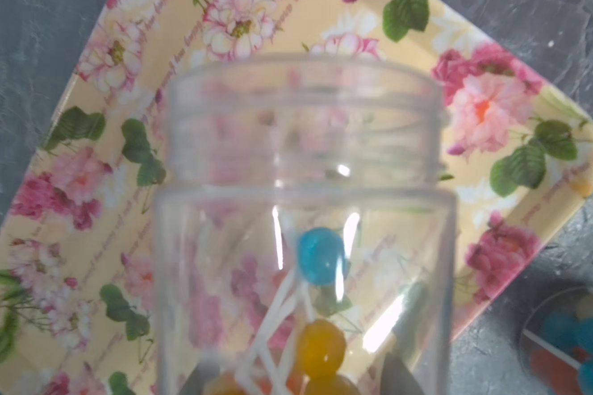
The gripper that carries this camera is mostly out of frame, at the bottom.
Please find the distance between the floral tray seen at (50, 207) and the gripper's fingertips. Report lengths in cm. 17.4 cm
